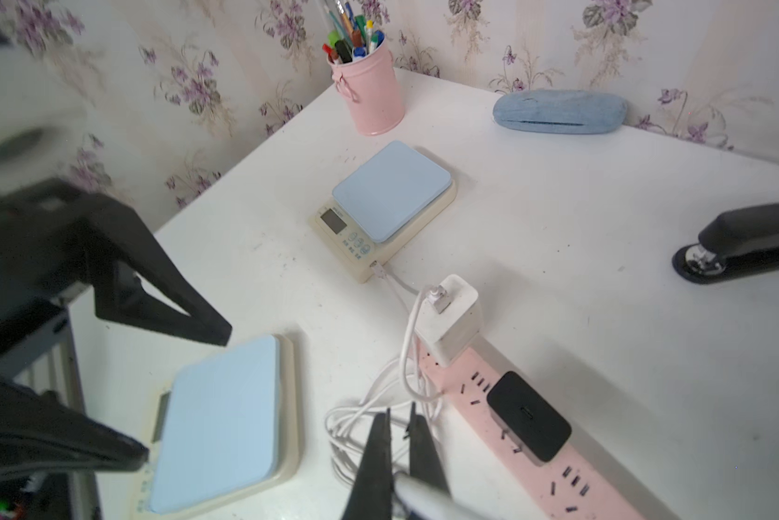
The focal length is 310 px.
Suppose the white charging plug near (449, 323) gets packed so it sits right over the pink power strip. In the photo, does the white charging plug move left or right?
Answer: Right.
Would a sleeve tailored to the pale blue platform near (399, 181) be too loose on the white charging plug?
Answer: Yes.
Filling the blank in 'the pink power strip is to the ___ of the white charging plug', which word makes it false, right or left?
Answer: Left.
If objects are stored in an array ordered by image column, with index 0 at the left, which gets index 0: the pale blue platform or the black stapler?
Answer: The pale blue platform.
If an opening were sized for the white charging plug but the pale blue platform needed to pass through, would it be too wide or too narrow?
Answer: Too narrow.
If the pale blue platform and the pink power strip were lined up directly in front of the lens without changing how far each is from it, which would stay fully visible, the pale blue platform or the pink power strip?
Answer: The pink power strip.
